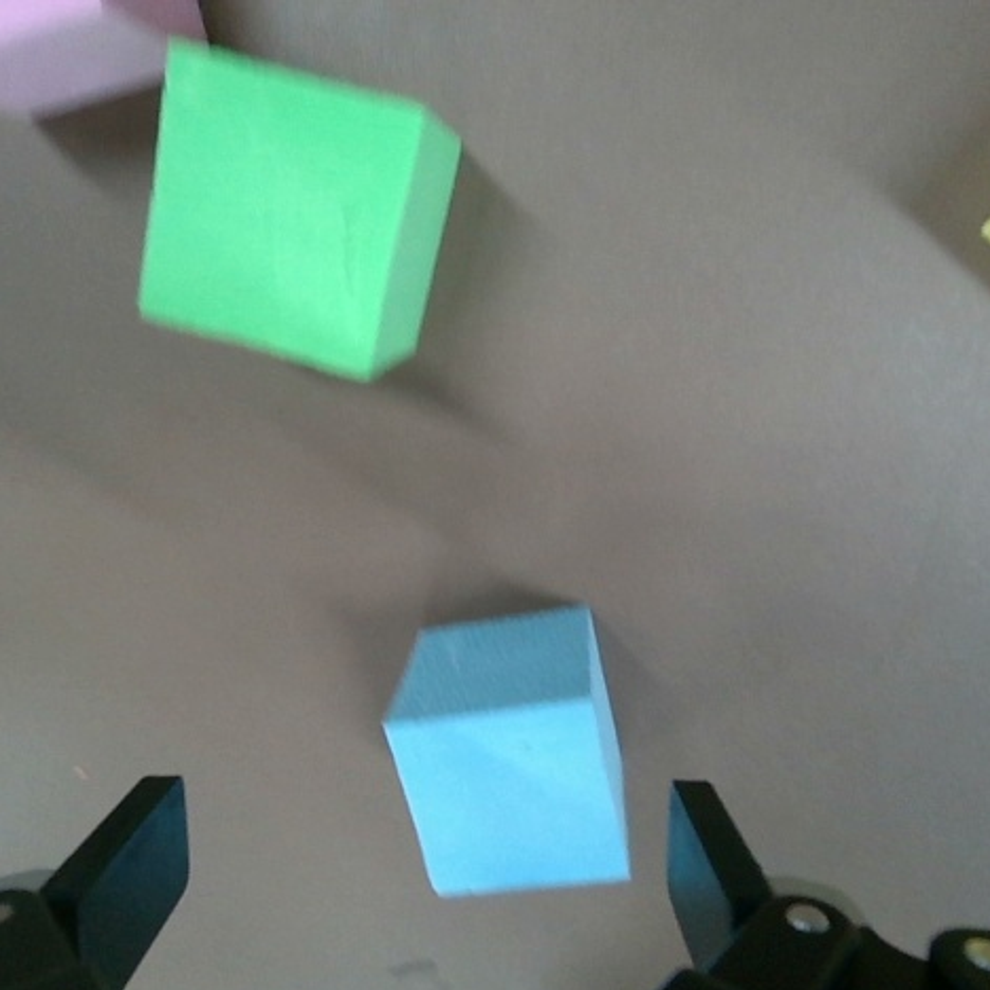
jaw alignment to the green block at pixel [295, 218]: Left 3.2 centimeters, up 12.8 centimeters.
the pink block at pixel [5, 45] left/right of gripper: Left.
Tool tip up/down in camera frame to the pink block at pixel [5, 45]: Up.
axial distance tip to the pink block at pixel [5, 45]: 3.6 centimeters.
TCP approach offset of the green block at pixel [295, 218]: 3.5 centimeters.
